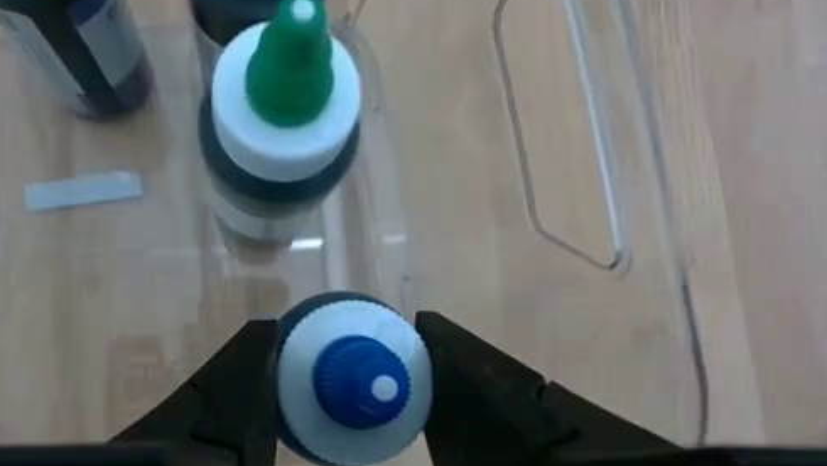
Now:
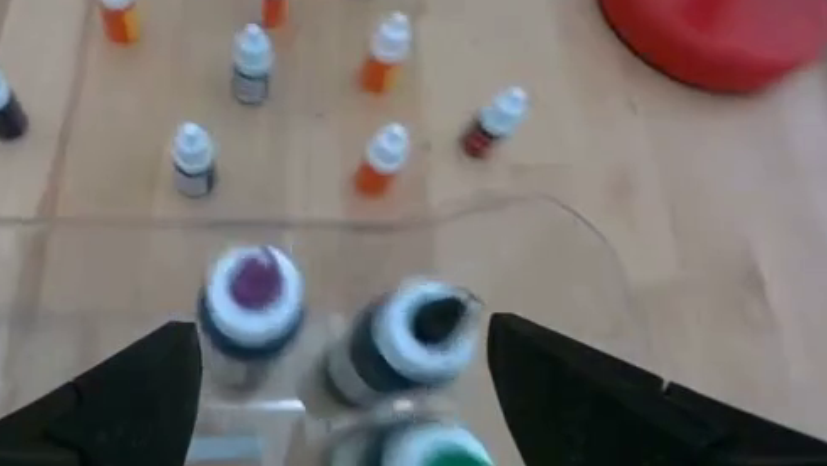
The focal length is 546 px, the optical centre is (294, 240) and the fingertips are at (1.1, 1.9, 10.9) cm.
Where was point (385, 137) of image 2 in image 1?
out of view
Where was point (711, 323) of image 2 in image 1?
[700, 9]
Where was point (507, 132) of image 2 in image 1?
out of view
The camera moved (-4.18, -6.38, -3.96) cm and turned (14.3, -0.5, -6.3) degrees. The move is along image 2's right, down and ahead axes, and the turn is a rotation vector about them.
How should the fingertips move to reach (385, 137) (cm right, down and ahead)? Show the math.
Same point in image 1: out of view, so can't triangulate
Depth ≈ 24.8 cm
Right of the camera = (x - centre x) × depth / focal length = (385 - 294) × 24.8 / 546 = 4.1 cm
Down from the camera = (y - centre y) × depth / focal length = (137 - 240) × 24.8 / 546 = -4.7 cm
From the fingertips = (right, down, depth) - fingertips = (4.1, -4.7, 24.8) - (1.1, 1.9, 10.9) = (3.0, -6.6, 13.9) cm
Between the fingers? no
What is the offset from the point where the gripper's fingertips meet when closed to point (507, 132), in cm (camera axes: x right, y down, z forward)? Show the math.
Same point in image 1: out of view, so can't triangulate
Depth ≈ 27.6 cm
Right of the camera = (x - centre x) × depth / focal length = (507 - 294) × 27.6 / 546 = 10.8 cm
Down from the camera = (y - centre y) × depth / focal length = (132 - 240) × 27.6 / 546 = -5.5 cm
From the fingertips = (right, down, depth) - fingertips = (10.8, -5.5, 27.6) - (1.1, 1.9, 10.9) = (9.7, -7.4, 16.7) cm
Between the fingers? no
